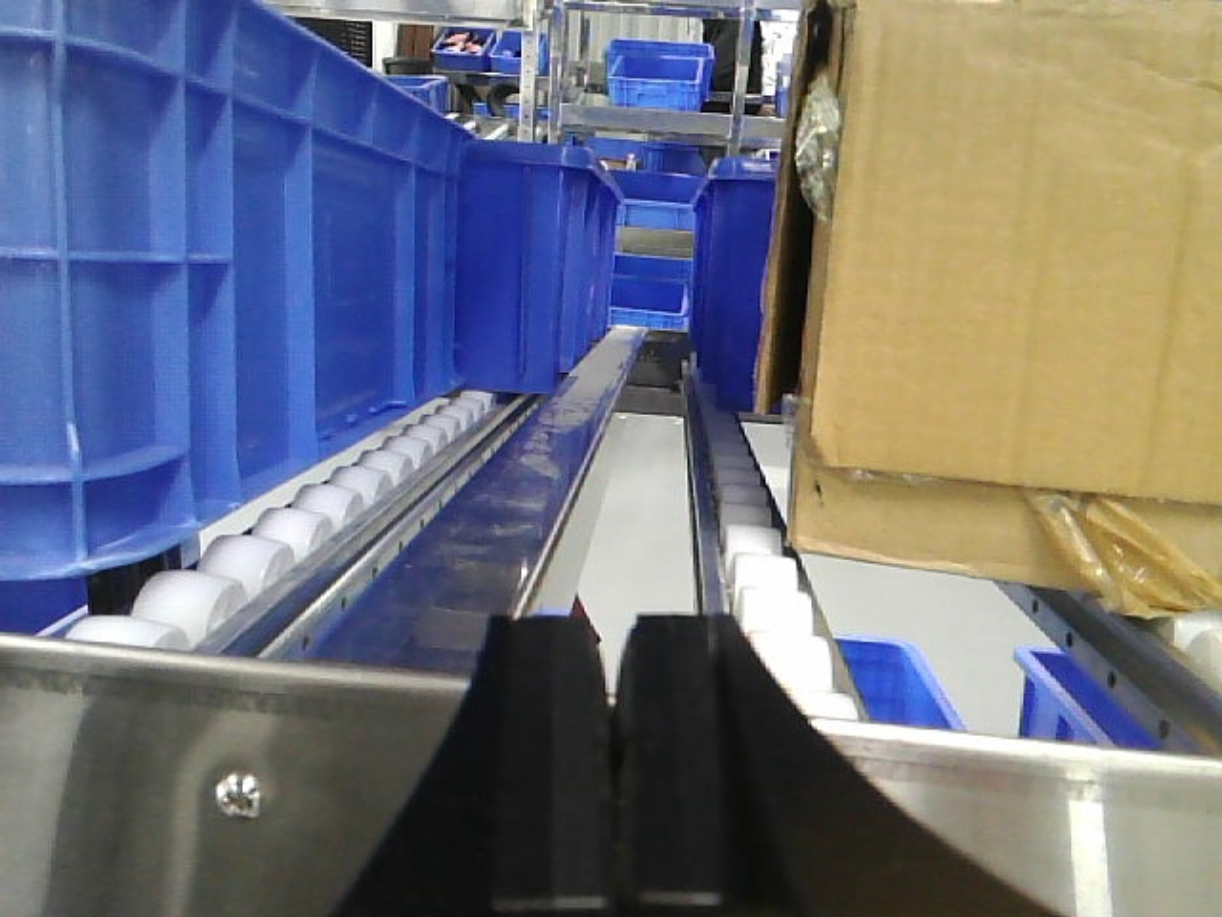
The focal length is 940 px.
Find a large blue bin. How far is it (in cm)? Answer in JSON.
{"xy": [537, 201], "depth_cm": 63.8}
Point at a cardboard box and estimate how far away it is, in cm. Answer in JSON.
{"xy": [1007, 287], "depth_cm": 30.7}
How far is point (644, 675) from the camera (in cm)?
9.6
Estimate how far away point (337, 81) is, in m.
0.381
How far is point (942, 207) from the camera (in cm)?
30.5
